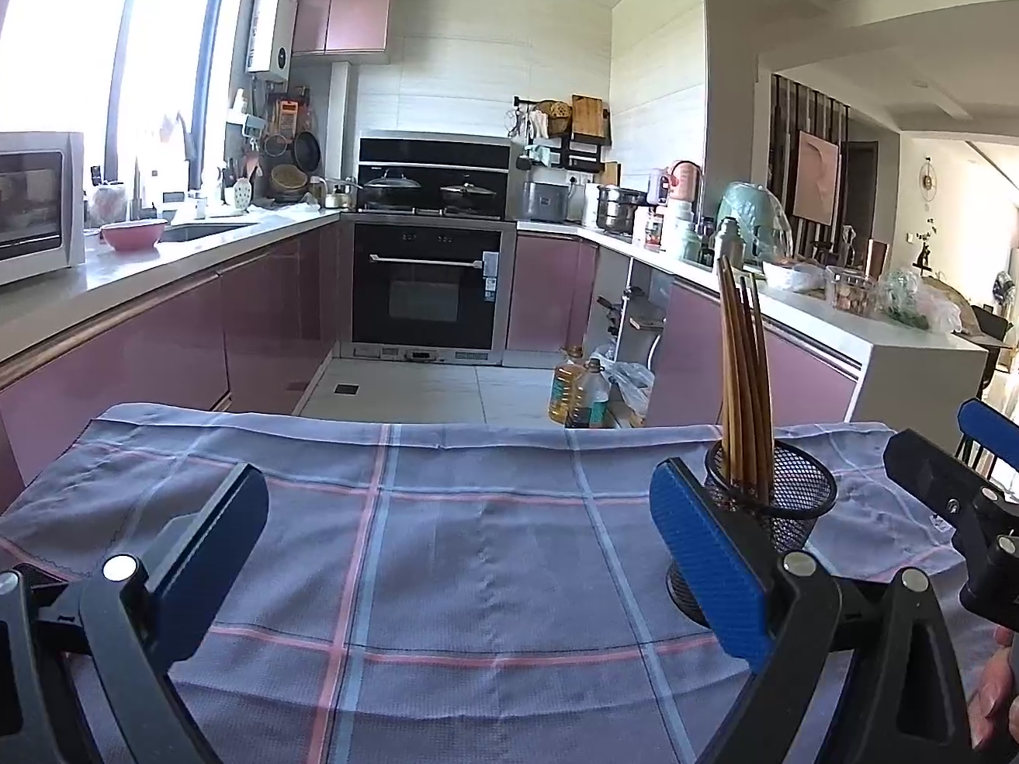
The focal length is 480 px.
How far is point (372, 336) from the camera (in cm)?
254.2
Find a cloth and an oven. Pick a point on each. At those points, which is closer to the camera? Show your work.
Cloth: at (451, 629), depth ≈ 22.8 cm
Oven: at (429, 293), depth ≈ 248.8 cm
Depths: 22.8 < 248.8
Closer: cloth
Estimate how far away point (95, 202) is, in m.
1.075
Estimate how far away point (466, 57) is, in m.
2.628
